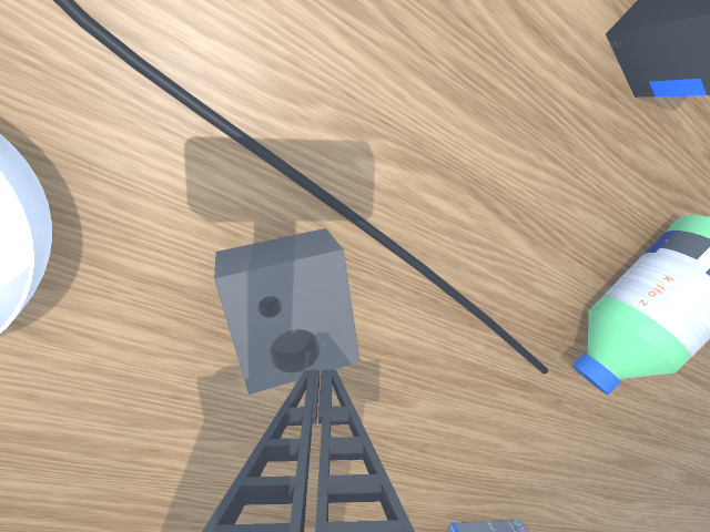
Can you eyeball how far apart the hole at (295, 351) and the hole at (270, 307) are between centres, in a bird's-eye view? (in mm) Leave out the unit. 30
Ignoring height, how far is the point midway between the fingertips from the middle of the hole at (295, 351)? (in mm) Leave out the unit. 25
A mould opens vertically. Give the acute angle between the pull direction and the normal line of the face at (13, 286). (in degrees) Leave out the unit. 65
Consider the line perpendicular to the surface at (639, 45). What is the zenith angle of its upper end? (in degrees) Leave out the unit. 90
